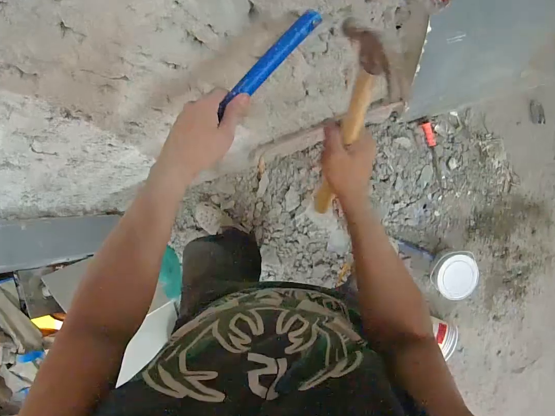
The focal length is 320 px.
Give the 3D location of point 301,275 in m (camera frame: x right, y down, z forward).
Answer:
(0.111, 0.301, 1.388)

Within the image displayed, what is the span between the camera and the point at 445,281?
104.8 centimetres

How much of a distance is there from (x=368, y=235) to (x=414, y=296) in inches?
4.28

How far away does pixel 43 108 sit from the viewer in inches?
17.51

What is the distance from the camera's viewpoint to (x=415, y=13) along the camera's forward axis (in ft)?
1.601

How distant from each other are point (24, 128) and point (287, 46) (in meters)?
0.533

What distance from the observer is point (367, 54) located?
0.330 meters

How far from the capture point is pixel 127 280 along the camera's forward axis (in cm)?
30.3

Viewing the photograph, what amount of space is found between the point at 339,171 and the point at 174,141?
22.1 centimetres

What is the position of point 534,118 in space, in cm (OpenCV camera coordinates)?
(118.8, -40.0, 104.2)

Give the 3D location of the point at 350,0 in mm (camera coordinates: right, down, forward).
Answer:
(117, -308, 391)

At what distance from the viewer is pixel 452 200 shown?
3.964 ft

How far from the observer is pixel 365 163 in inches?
16.47

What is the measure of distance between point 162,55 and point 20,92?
0.257 m

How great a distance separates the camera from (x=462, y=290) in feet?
3.315

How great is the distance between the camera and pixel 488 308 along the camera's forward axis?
1.181 metres
